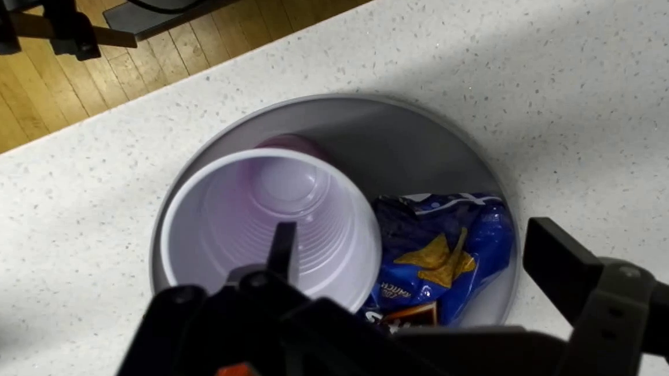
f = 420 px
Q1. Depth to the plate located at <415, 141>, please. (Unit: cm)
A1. approx. 28.6 centimeters

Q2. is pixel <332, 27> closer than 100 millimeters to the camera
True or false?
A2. false

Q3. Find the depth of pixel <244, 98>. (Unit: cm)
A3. approx. 27.9 centimeters

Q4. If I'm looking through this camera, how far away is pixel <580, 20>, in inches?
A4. approx. 10.8 inches

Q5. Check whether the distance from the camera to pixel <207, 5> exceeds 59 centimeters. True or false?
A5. true

